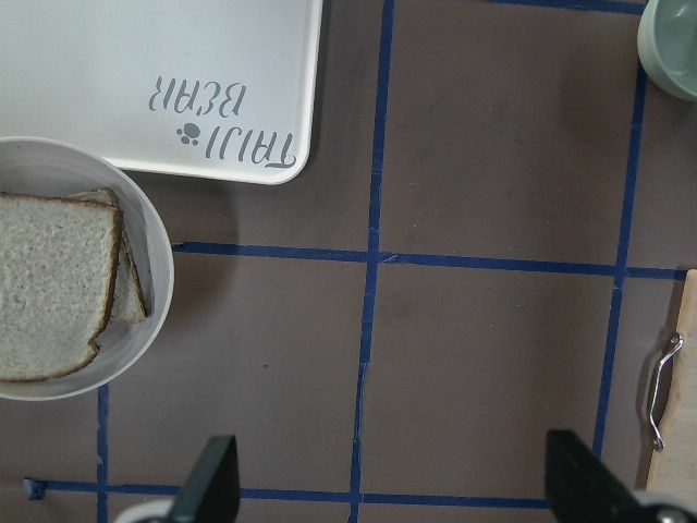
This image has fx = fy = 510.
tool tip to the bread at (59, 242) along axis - 9.4 inches
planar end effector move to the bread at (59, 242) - 9.4 inches to the left, 1.8 inches up
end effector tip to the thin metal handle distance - 17.5 inches
